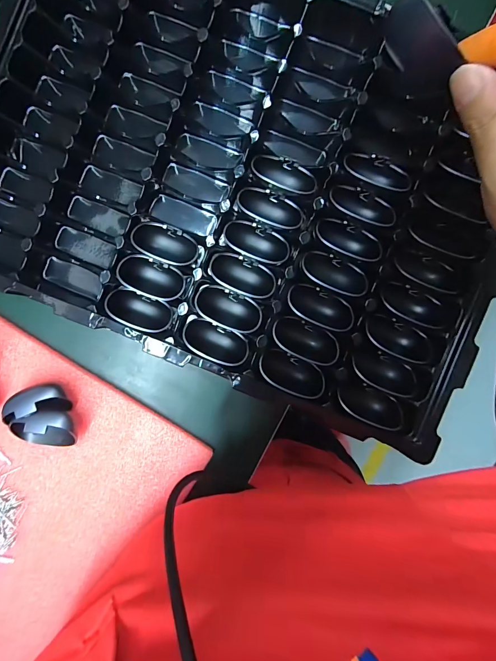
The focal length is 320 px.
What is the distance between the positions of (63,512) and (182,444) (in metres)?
0.129

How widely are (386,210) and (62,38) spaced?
13.49 inches

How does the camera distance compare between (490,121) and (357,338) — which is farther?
(357,338)

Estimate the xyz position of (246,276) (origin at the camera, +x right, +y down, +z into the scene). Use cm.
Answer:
(-0.3, -5.0, 28.0)

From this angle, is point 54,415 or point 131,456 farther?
point 131,456

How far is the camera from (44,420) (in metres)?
0.263

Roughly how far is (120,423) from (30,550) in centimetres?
14.8

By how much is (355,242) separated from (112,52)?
0.266 metres

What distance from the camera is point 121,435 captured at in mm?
298

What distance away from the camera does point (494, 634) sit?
0.145 m

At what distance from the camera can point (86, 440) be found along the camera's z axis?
0.295 meters

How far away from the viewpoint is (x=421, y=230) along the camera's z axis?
0.284m

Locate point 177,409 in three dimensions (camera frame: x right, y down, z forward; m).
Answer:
(-0.069, 0.072, 0.306)

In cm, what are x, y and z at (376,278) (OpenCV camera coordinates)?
(10.7, -4.6, 28.0)

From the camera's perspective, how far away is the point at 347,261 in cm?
28.3

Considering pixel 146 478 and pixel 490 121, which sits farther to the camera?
pixel 146 478

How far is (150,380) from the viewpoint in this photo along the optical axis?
11.91 inches

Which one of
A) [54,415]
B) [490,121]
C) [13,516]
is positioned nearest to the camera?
[490,121]

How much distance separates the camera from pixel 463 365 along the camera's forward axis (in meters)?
0.283

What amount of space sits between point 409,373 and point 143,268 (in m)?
0.250

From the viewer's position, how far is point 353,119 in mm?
260

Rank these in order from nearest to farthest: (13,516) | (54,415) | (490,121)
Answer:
(490,121) → (54,415) → (13,516)

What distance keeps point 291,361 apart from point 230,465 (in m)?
0.116
